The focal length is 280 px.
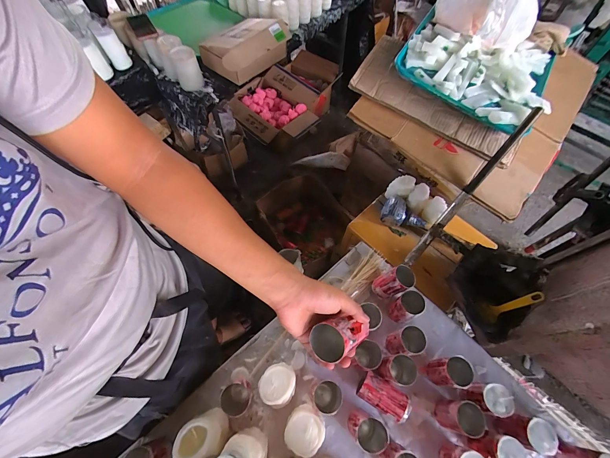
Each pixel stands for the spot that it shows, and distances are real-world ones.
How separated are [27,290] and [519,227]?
76.02 inches

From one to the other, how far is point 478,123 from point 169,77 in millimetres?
998

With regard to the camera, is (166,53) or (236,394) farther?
(166,53)

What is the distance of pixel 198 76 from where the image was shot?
37.09 inches

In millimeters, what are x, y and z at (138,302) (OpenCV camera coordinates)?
(-203, 89, 340)

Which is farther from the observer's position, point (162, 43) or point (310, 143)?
point (310, 143)

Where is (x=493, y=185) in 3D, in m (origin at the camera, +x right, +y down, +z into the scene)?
(0.435, -0.100, 0.646)

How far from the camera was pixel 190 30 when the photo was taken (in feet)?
4.158

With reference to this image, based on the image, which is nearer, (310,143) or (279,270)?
(279,270)

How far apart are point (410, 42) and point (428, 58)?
2.85 inches

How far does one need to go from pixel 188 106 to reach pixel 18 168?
87.8 centimetres

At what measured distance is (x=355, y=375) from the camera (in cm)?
58.7

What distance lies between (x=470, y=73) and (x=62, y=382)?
2.985 ft

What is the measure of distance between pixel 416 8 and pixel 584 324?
2.276 metres

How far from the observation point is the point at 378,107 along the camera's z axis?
68.1 cm

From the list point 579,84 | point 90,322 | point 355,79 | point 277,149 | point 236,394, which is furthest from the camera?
point 277,149

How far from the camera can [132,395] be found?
0.371m

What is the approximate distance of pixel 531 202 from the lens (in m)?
1.618

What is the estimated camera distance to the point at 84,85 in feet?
0.808

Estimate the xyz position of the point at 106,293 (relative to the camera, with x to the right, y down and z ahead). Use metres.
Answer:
(-0.206, 0.067, 0.290)

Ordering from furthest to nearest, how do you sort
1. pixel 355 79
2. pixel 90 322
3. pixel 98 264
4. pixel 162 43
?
pixel 162 43 → pixel 355 79 → pixel 98 264 → pixel 90 322

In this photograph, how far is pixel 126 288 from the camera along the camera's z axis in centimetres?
32.9

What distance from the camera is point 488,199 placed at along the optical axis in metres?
0.639
